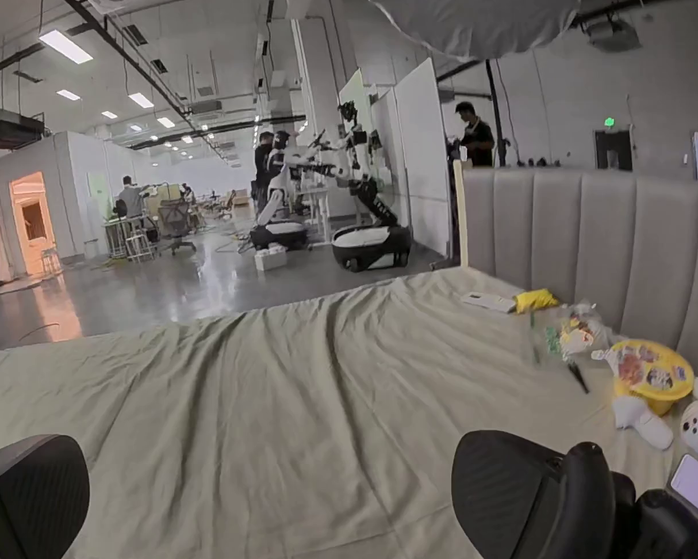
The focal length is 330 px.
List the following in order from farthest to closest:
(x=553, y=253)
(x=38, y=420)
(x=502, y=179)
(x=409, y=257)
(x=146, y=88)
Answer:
1. (x=146, y=88)
2. (x=409, y=257)
3. (x=502, y=179)
4. (x=553, y=253)
5. (x=38, y=420)

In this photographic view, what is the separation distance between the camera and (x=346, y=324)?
0.828 metres

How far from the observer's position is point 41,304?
2974 millimetres

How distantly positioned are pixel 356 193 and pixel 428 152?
781 millimetres

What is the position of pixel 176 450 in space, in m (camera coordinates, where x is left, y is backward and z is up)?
(0.253, -0.411, -0.270)

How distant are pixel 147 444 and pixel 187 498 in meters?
0.146

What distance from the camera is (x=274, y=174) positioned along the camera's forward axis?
12.597ft

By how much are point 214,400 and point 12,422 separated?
1.570 ft

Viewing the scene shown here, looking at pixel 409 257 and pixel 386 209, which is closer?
pixel 386 209

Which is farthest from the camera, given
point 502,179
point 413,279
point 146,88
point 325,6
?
point 146,88

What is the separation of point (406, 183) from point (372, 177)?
0.864 metres

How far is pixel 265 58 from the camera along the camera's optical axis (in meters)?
6.126

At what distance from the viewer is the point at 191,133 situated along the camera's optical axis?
245.06 inches

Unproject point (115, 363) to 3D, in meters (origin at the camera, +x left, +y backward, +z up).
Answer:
(0.585, -0.665, -0.222)

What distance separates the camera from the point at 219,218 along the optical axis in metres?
6.330

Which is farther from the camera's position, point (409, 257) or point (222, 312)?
point (409, 257)

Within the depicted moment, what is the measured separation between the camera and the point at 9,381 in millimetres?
522

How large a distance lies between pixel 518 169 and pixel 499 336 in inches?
19.45

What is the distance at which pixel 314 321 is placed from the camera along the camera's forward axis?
0.863m

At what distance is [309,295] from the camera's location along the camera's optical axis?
252.4 centimetres

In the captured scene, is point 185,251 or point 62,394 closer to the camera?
point 62,394

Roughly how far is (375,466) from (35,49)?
576.7 centimetres

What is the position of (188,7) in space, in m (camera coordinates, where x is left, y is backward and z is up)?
(2.765, -4.404, 5.462)
